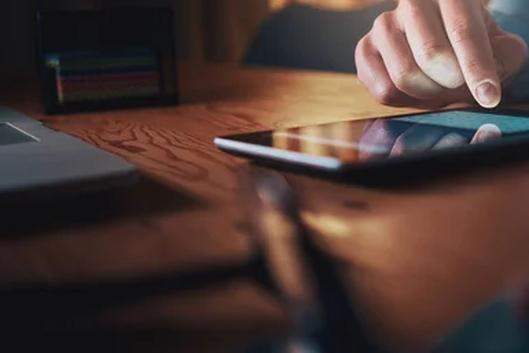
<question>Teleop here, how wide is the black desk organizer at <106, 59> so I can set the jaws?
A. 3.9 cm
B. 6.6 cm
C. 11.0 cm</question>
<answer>C</answer>
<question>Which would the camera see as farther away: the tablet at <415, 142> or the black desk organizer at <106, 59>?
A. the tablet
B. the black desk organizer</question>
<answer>B</answer>
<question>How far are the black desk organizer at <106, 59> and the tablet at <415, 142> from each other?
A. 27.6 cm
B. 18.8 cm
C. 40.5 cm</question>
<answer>C</answer>
